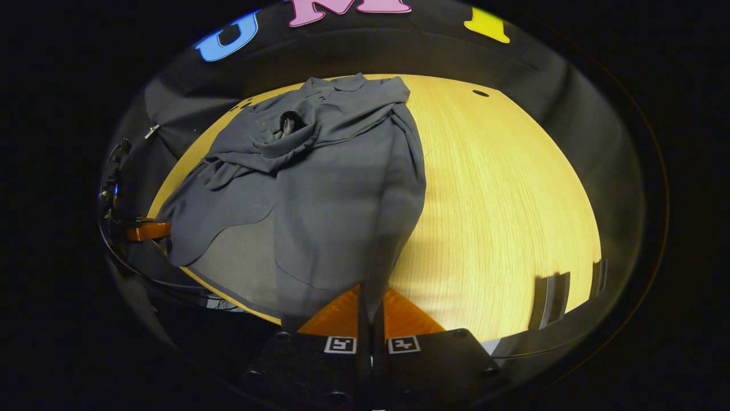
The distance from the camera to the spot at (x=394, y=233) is 16 cm.
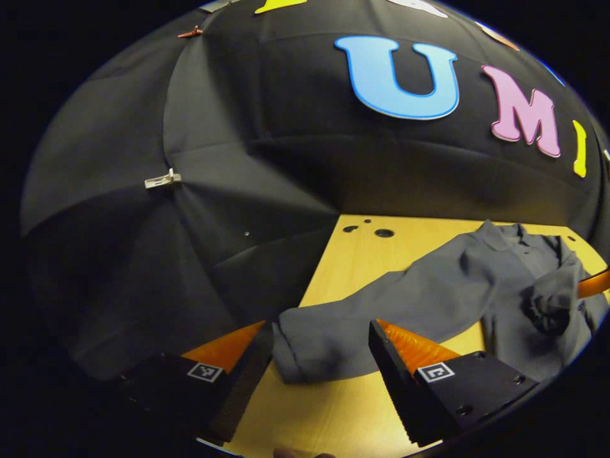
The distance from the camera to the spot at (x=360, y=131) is 43 cm.
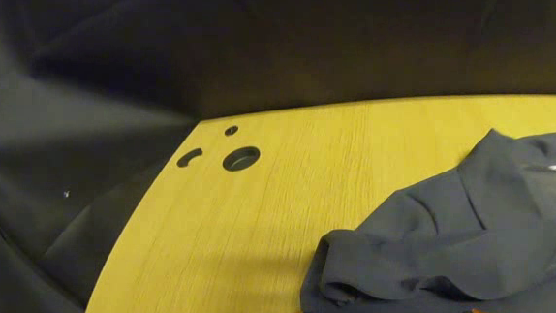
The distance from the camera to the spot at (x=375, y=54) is 37 cm.
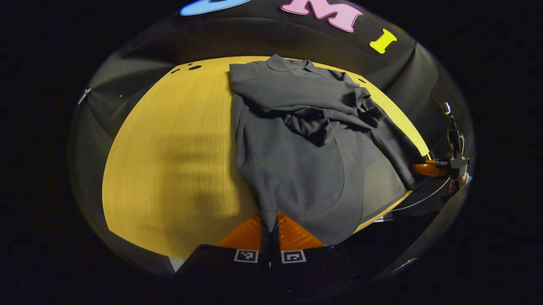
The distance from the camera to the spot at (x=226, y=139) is 20 cm.
